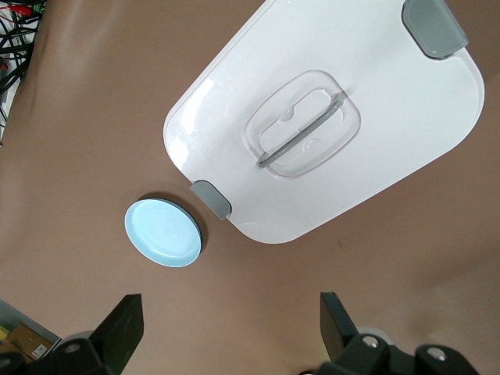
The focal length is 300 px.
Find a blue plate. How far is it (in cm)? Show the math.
Location: (164, 232)
Edges: (134, 203), (192, 261)
Size in the image = √((192 - 134)² + (261 - 203)²) = 82 px
Actual size ≈ 17.5 cm
Depth = focal length × actual size / size in the image = 300 × 17.5 / 82 = 64.0 cm
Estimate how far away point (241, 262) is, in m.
0.627
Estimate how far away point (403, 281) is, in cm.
58.1
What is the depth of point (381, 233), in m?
0.513
